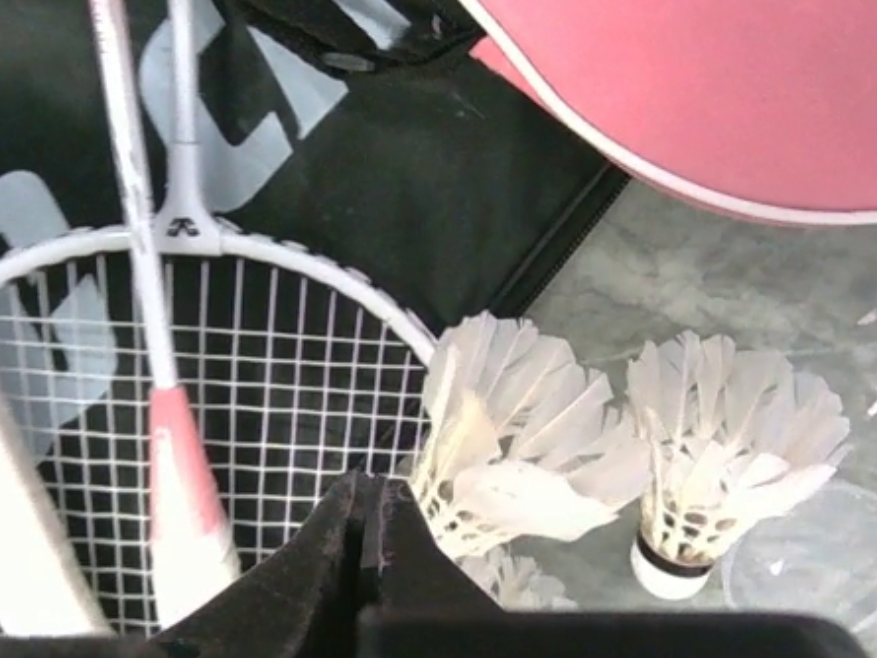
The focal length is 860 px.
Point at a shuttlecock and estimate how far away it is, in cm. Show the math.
Location: (529, 469)
Edges: (457, 326), (565, 541)
Size in pixels = sqrt((565 - 457)^2 + (541 - 326)^2) = 241 px
Real size: about 6.2 cm
Depth = focal length * real size / size in pixels = 860 * 6.2 / 241 = 22.1 cm
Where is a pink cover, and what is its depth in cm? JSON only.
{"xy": [812, 69], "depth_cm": 18.9}
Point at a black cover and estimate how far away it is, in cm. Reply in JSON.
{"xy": [436, 184], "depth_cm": 24.6}
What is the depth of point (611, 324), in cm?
27.2
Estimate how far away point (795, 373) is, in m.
0.280
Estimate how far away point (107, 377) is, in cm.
26.6
